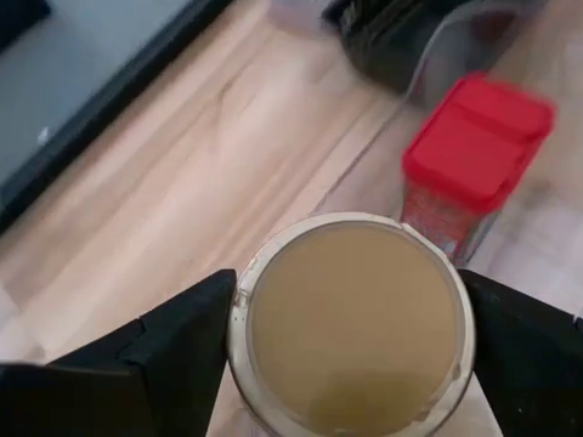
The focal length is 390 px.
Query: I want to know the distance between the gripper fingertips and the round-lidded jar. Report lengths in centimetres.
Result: 1.8 cm
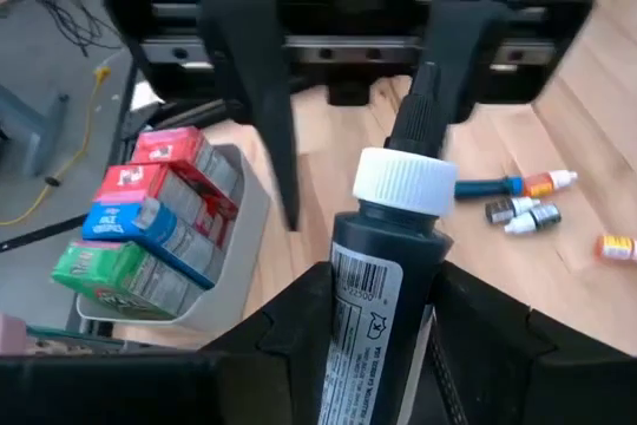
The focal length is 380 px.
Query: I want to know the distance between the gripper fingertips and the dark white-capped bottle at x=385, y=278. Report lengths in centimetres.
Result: 1.9 cm
